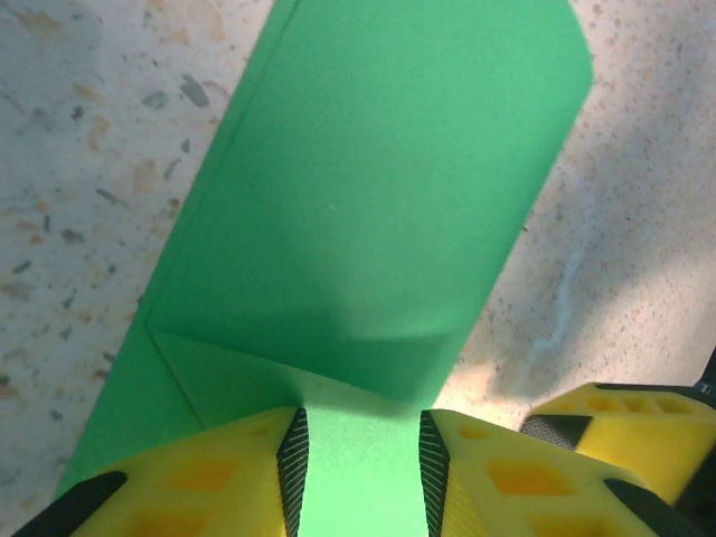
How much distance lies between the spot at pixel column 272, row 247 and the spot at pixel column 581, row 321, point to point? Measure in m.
Just about 0.169 meters.
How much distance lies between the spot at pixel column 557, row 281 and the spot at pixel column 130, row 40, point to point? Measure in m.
Just about 0.160 meters.
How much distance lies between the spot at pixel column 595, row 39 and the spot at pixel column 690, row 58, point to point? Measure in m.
Just about 0.083 meters.
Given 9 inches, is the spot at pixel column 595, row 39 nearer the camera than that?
Yes
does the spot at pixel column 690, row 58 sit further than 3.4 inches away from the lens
Yes
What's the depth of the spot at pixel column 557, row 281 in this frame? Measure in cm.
That's 17.0 centimeters.
